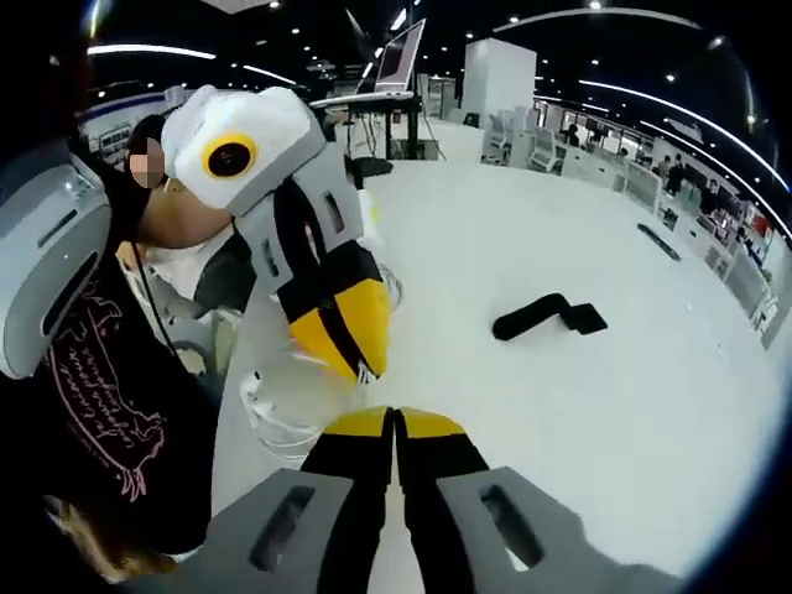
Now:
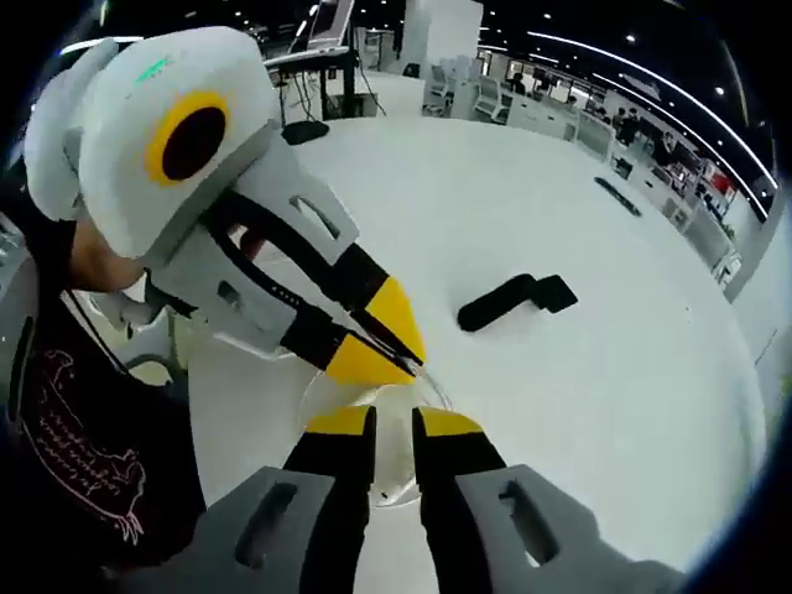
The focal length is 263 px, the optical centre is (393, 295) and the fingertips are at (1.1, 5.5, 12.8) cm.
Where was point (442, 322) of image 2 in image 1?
[478, 328]
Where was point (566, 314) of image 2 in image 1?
[595, 338]
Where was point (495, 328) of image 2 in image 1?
[525, 340]
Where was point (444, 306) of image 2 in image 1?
[482, 317]
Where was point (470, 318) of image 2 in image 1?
[504, 328]
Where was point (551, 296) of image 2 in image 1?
[582, 319]
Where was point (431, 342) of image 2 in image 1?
[465, 344]
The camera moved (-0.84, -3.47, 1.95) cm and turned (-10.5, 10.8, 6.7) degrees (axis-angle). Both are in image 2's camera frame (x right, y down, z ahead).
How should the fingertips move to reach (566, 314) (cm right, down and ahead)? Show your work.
In image 1: (595, 338)
Lens distortion: noticeable, but triangulation still works here
Without the rotation = (595, 338) rotated by (10.5, -10.8, -6.7) degrees = (525, 269)
Shift in y = 269 - 314 = -45 px
Pixels from centre = 269 - 295 = -26 px
Depth = (focal length · move down - pixels from centre · move ahead) / shift = (263 · (-3.47) - (-26) · 1.95) / (-45) = (-912.61 - (-50.7)) / (-45) = -861.91 / (-45) = 19.2 cm
Right of the camera ≈ 15.0 cm
Down from the camera ≈ 1.7 cm
From the fingertips = (right, down, depth) - fingertips = (15.0, 1.7, 19.2) - (1.1, 5.5, 12.8) = (13.9, -3.8, 6.4) cm
If I closed now, would that point be between the fingertips? no
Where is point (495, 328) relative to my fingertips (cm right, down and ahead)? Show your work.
In image 1: (525, 340)
Lens distortion: small
Without the rotation = (525, 340) rotated by (10.5, -10.8, -6.7) degrees = (468, 278)
Shift in y = 278 - 328 = -50 px
Pixels from centre = 278 - 295 = -17 px
Depth = (focal length · move down - pixels from centre · move ahead) / shift = (263 · (-3.47) - (-17) · 1.95) / (-50) = (-912.61 - (-33.15)) / (-50) = -879.46 / (-50) = 17.6 cm
Right of the camera ≈ 7.3 cm
Down from the camera ≈ 2.3 cm
From the fingertips = (right, down, depth) - fingertips = (7.3, 2.3, 17.6) - (1.1, 5.5, 12.8) = (6.2, -3.2, 4.8) cm
If I closed now, would that point be between the fingertips? no
